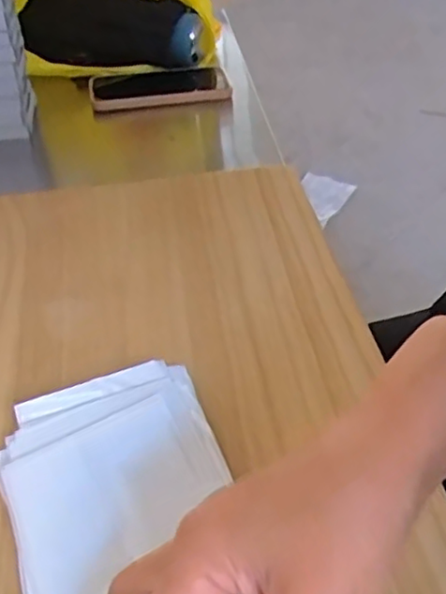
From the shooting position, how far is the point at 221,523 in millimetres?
216

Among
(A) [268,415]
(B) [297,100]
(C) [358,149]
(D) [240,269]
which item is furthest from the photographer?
(B) [297,100]

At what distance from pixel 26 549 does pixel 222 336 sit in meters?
0.16

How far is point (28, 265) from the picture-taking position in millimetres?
445

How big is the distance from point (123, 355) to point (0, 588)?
0.14m

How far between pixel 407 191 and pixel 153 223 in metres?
1.09

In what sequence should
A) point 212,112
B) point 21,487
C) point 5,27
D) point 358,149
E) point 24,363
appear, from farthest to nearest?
point 358,149 → point 212,112 → point 5,27 → point 24,363 → point 21,487

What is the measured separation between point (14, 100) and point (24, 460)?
0.48 metres

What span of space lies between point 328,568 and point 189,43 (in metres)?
0.72

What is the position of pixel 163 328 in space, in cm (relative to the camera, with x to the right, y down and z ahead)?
(-3.6, 1.9, 40.1)

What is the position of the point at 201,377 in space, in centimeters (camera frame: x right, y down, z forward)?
(-1.1, 4.4, 36.7)

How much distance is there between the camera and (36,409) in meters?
0.34

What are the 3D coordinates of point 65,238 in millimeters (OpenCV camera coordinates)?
(-112, -42, 464)

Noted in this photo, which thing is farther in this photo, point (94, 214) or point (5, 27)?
point (5, 27)

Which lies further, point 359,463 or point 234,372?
point 234,372

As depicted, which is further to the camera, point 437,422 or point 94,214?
point 94,214

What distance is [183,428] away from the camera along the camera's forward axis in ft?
1.08

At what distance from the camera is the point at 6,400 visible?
36.7 cm

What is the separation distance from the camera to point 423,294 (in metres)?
1.15

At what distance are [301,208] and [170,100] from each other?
331 millimetres

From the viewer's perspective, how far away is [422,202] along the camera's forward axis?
141.3cm

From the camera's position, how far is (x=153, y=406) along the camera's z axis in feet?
1.10

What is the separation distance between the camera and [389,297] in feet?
3.85
